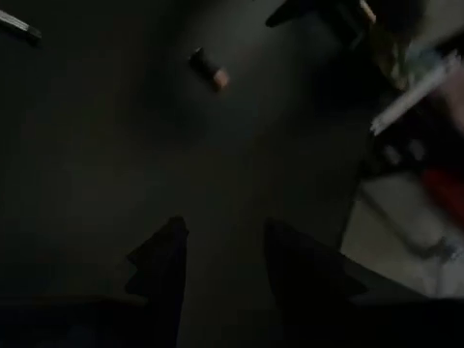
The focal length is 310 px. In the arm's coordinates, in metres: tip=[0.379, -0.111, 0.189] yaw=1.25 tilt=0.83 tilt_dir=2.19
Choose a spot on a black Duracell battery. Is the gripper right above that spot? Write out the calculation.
Black Duracell battery: at (0, 17)
Spot straight below the gripper: (83, 254)
Gap right in the image ≈ -0.091 m
Gap up in the image ≈ 0.187 m
Image right, in the arm's axes = (cos(yaw), sin(yaw)) = (cos(1.25), sin(1.25)) = (0.315, 0.949)
Image up, in the arm's axes = (-sin(yaw), cos(yaw)) = (-0.949, 0.315)
Move = gap right × image right + gap up × image up = -0.091 × (0.315, 0.949) + 0.187 × (-0.949, 0.315) = (-0.206, -0.027) m
Goal = tip + move = (0.379, -0.111) + (-0.206, -0.027) = (0.173, -0.138) m
Length of the move = √((-0.206)² + (-0.027)²) = 0.208 m
Lined up (within 0.02 m)? 0.208 ≥ 0.02, so no
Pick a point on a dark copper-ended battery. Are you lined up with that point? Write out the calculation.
Dark copper-ended battery: at (211, 72)
Spot straight below the gripper: (83, 254)
Gap right in the image ≈ 0.121 m
Gap up in the image ≈ 0.212 m
Image right, in the arm's axes = (cos(yaw), sin(yaw)) = (cos(1.25), sin(1.25)) = (0.315, 0.949)
Image up, in the arm's axes = (-sin(yaw), cos(yaw)) = (-0.949, 0.315)
Move = gap right × image right + gap up × image up = 0.121 × (0.315, 0.949) + 0.212 × (-0.949, 0.315) = (-0.163, 0.182) m
Goal = tip + move = (0.379, -0.111) + (-0.163, 0.182) = (0.216, 0.071) m
Length of the move = √((-0.163)² + 0.182²) = 0.244 m
Lined up (within 0.02 m)? 0.244 ≥ 0.02, so no
